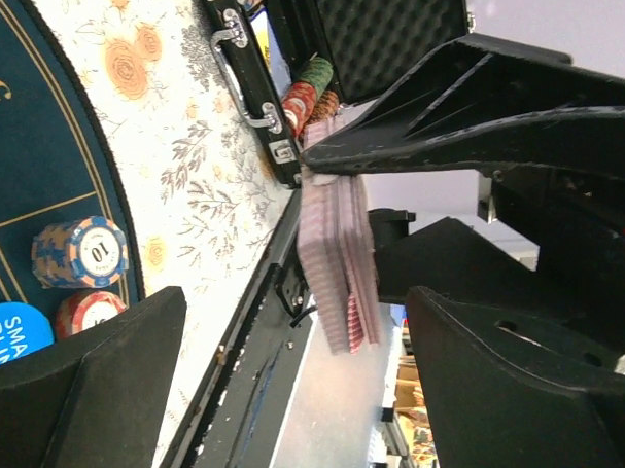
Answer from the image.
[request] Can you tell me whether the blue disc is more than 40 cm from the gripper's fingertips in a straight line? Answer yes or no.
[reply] No.
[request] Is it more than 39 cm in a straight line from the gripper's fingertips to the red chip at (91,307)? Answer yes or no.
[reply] No.
